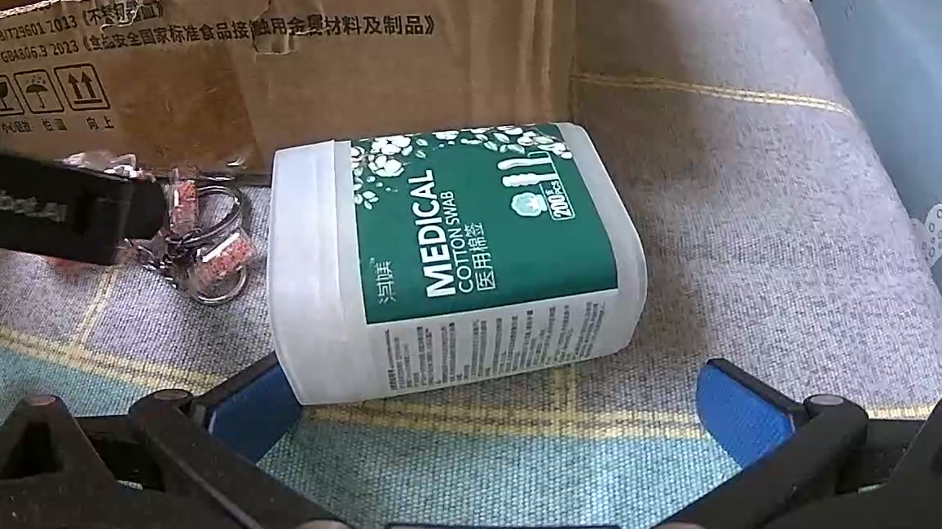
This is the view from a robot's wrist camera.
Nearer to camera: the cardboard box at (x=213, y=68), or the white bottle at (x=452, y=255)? the white bottle
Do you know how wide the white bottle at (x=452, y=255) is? 8.2 centimetres
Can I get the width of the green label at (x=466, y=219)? 5.4 centimetres
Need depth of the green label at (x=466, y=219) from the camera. 13.4 centimetres
